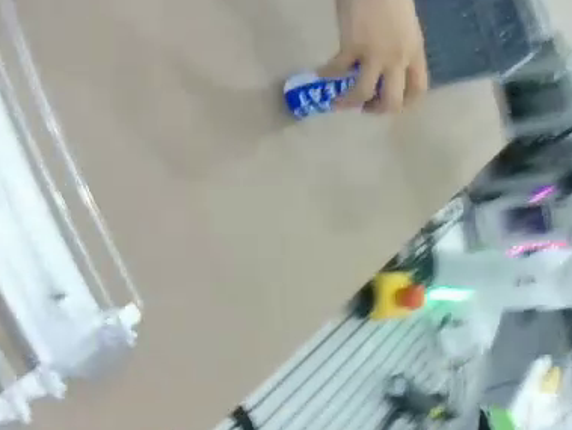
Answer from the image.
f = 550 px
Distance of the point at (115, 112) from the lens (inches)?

18.1 in

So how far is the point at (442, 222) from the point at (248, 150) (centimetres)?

62.0 cm

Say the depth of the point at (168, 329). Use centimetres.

47.8 cm

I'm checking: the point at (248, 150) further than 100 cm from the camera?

no

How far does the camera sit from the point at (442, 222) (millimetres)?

1070 mm

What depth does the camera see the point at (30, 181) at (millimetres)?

394 mm

